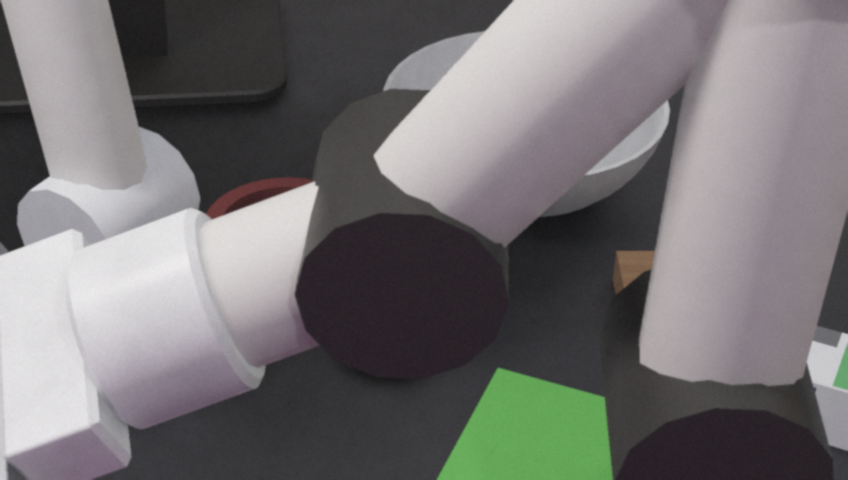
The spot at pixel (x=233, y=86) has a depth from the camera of 103.5 cm.
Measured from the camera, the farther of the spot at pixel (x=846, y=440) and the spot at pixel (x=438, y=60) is the spot at pixel (x=438, y=60).
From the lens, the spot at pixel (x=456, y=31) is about 112.6 cm away.
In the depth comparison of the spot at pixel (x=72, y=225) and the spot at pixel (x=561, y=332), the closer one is the spot at pixel (x=72, y=225).
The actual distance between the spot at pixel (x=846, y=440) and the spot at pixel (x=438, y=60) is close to 37.3 cm.
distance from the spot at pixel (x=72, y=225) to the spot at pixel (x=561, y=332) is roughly 28.3 cm
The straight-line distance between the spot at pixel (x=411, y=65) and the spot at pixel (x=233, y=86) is 13.8 cm.
